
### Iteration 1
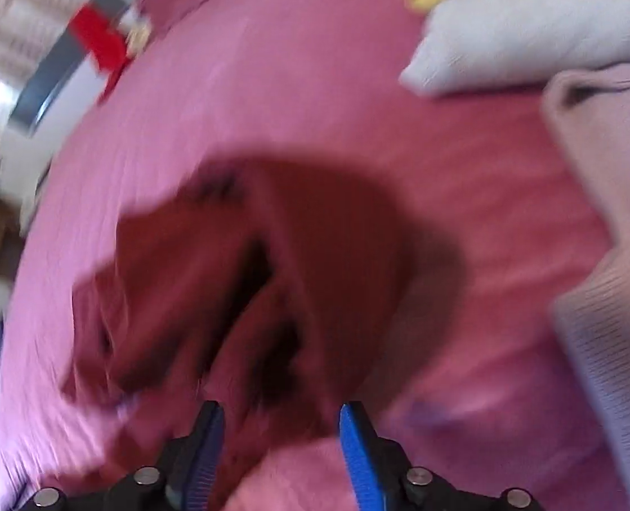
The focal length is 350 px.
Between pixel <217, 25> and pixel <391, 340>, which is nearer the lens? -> Pixel <391, 340>
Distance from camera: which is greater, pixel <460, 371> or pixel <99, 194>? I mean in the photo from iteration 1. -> Pixel <99, 194>

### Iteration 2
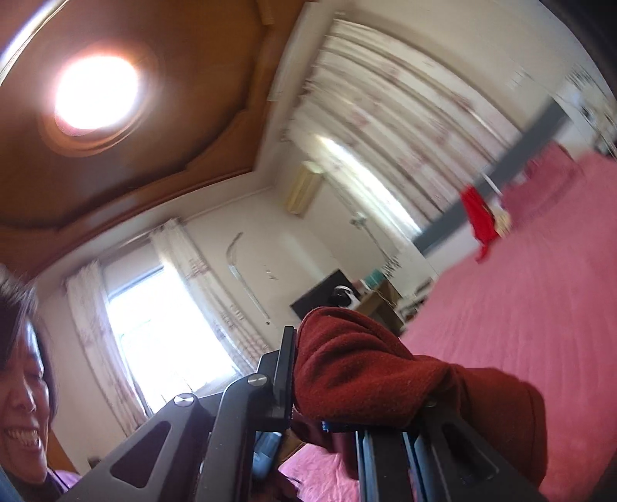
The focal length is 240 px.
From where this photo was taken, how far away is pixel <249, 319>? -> Approx. 94.3 in
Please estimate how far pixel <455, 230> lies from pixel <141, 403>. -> Approx. 127.7 in
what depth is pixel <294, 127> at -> Approx. 97.8 in
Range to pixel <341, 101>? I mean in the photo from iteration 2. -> Approx. 74.9 in
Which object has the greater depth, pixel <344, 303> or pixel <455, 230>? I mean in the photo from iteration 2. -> Pixel <344, 303>
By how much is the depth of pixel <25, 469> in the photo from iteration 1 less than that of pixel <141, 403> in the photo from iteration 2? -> 48.1 in
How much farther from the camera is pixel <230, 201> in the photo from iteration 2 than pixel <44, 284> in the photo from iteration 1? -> 96.7 in
